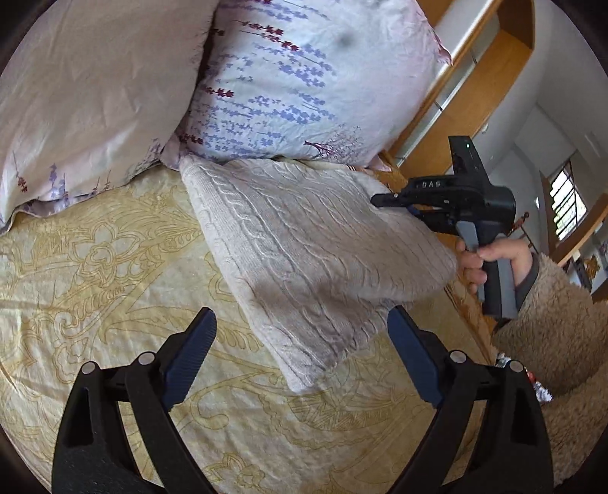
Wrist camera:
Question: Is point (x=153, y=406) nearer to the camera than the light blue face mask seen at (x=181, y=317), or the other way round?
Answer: not visible

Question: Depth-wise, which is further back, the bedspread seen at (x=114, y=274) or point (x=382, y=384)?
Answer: point (x=382, y=384)

